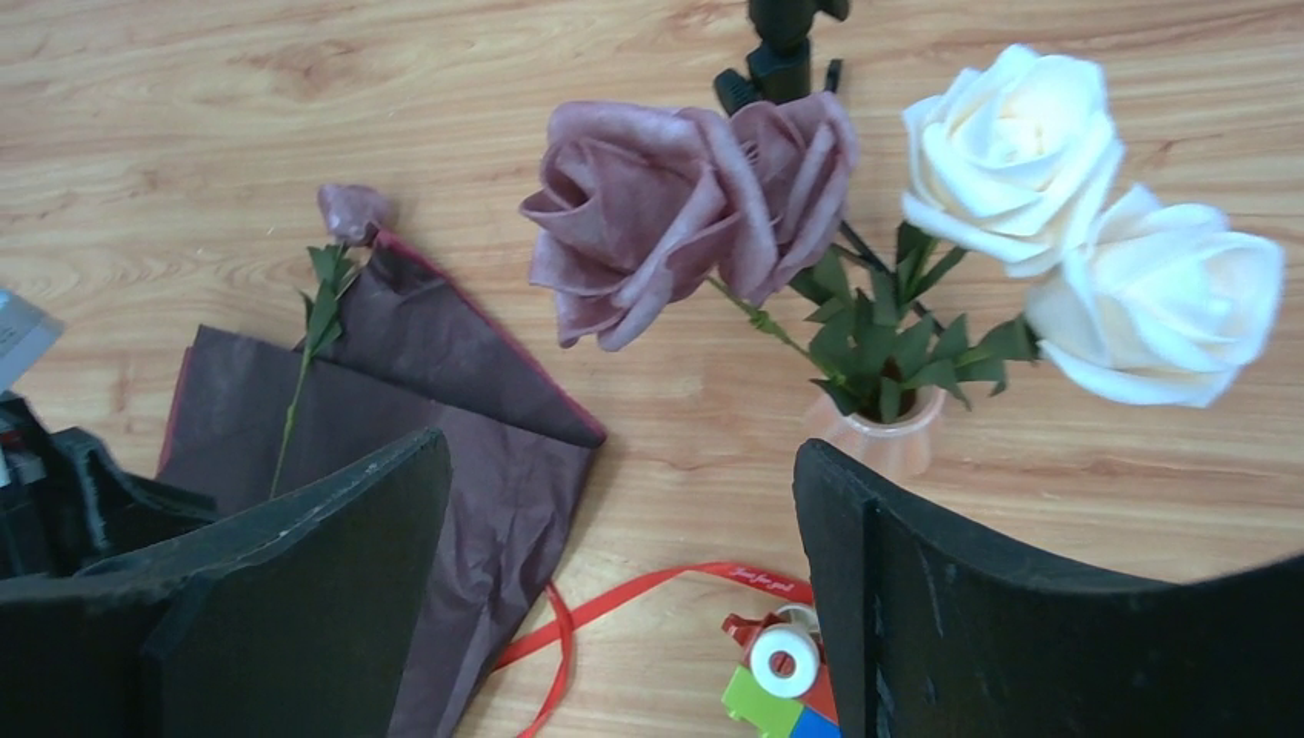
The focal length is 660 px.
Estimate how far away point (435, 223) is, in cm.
45.1
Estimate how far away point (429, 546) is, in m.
0.135
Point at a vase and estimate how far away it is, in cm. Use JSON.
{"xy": [889, 446], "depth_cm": 23.5}
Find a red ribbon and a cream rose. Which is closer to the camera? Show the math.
Red ribbon: pixel (754, 577), depth ≈ 33.5 cm
Cream rose: pixel (1017, 149), depth ≈ 13.9 cm
Compare the depths: 13.9 < 33.5
Closer: cream rose
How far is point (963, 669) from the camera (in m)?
0.067
